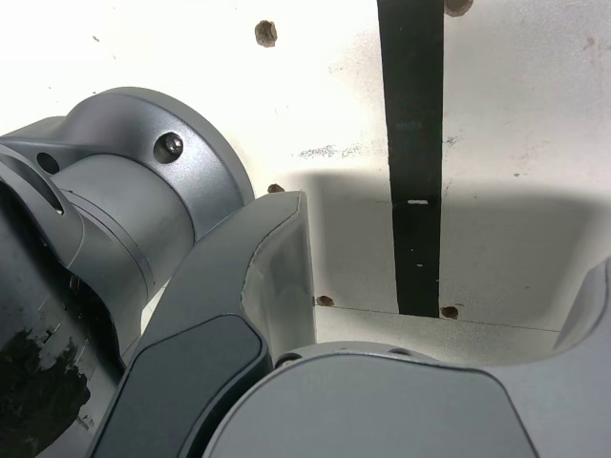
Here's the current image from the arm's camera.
What's the distance to the point at (x=521, y=90) from the camera position? I need it in mm. Reply in plain English.
It's 120 mm away.
As seen in the photo, which lies farther from the camera: the point at (x=253, y=353) or the point at (x=475, y=314)? Reply in plain English.
The point at (x=475, y=314) is further.
Estimate the distance that separates the point at (x=253, y=353) and the point at (x=605, y=115). I need it in mm. Reply in plain English.
130 mm
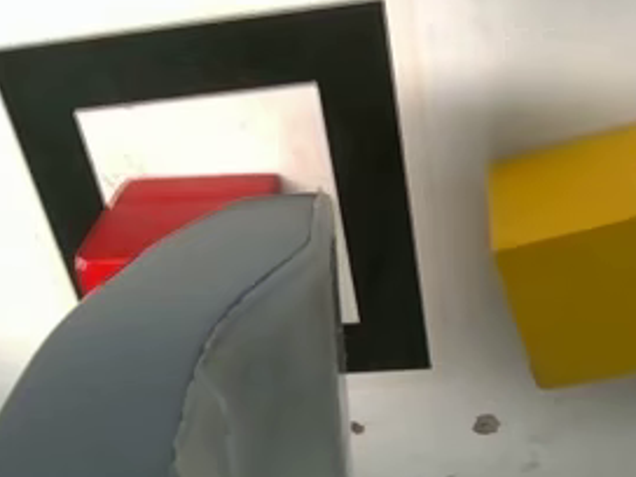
What's the distance to the point at (x=520, y=415) from the camera position? I need it in mm. Reply in plain English.
It's 263 mm away.
Estimate the distance that separates the point at (x=574, y=108) and the point at (x=260, y=61). I need it in mm. Reply in plain English.
73 mm
